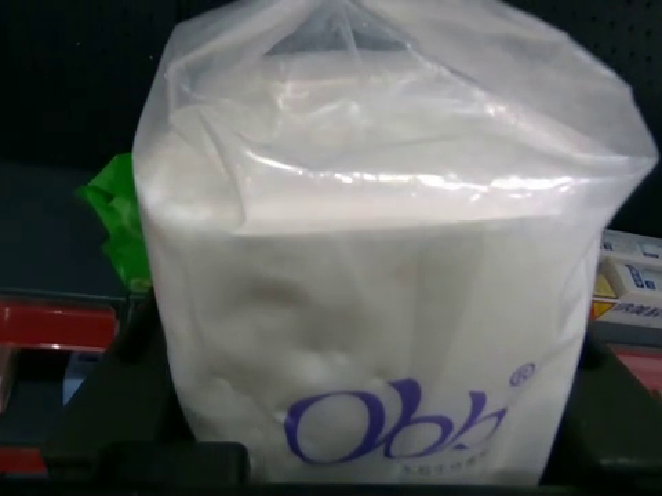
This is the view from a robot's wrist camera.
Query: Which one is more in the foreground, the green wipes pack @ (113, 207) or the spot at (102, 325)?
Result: The green wipes pack @ (113, 207).
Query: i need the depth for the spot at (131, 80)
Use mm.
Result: 484 mm.
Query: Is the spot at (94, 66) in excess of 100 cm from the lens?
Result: No.
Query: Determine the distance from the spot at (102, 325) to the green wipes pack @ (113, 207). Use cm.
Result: 12.1 cm.
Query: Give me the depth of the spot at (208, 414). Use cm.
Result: 7.5 cm.
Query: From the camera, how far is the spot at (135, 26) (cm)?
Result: 46.2 cm.
